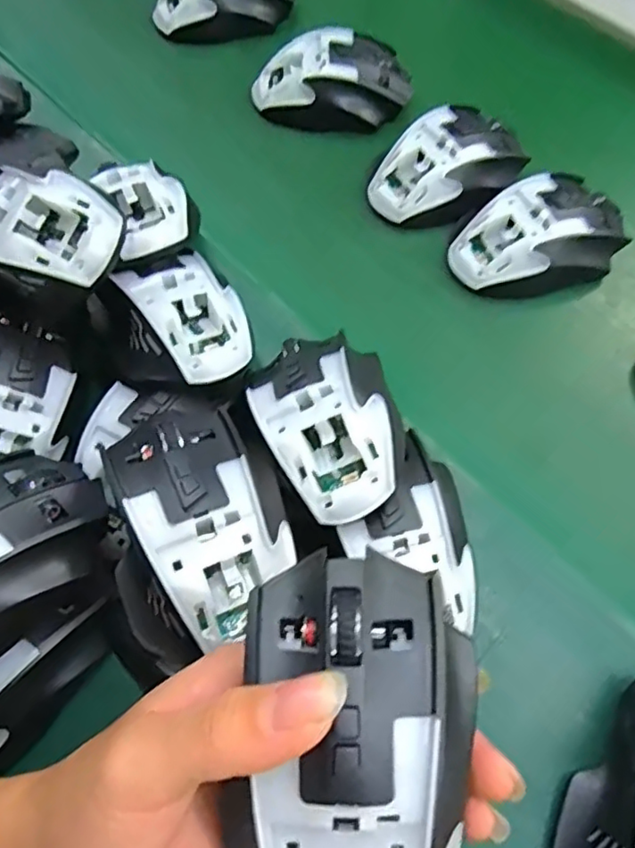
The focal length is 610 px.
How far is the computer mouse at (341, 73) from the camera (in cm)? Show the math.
Edges: (251, 85), (412, 90)
Actual size ≈ 11.9 cm
Size in pixels = √((412 - 251)² + (90 - 85)²) = 161 px
Distance = focal length · actual size / size in pixels = 610 · 11.9 / 161 = 45.1 cm
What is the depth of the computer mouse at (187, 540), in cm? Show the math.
Edges: (158, 407), (243, 639)
Actual size ≈ 10.4 cm
Size in pixels = √((243 - 158)² + (639 - 407)²) = 247 px
Distance = focal length · actual size / size in pixels = 610 · 10.4 / 247 = 25.7 cm
